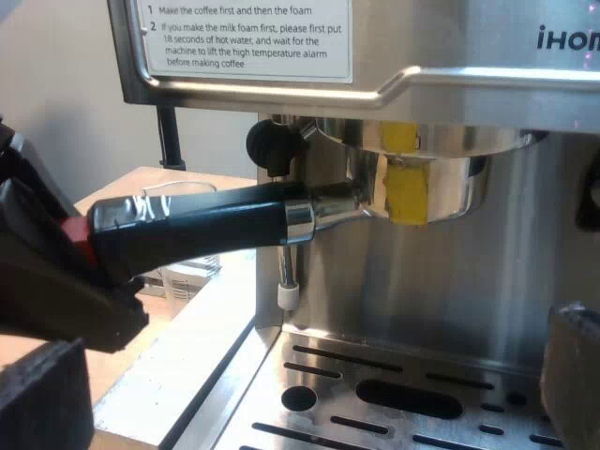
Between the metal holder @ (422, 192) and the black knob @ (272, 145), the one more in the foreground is the metal holder.
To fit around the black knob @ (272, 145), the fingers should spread 2.7cm.
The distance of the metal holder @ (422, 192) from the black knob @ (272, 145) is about 10.4cm.
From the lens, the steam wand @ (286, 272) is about 33.9cm away.
